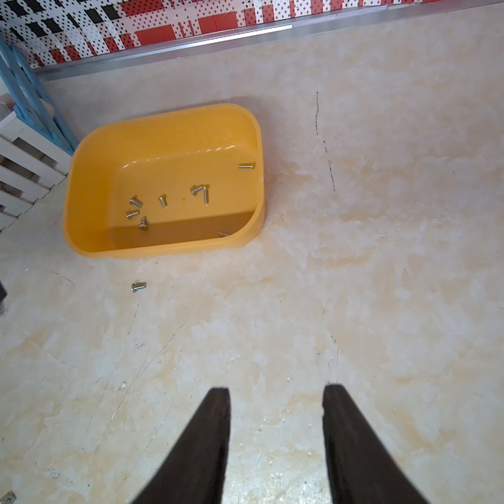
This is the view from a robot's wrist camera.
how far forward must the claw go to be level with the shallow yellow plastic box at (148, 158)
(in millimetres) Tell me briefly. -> Approx. 357 mm.
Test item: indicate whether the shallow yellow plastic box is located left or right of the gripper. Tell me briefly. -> Left!
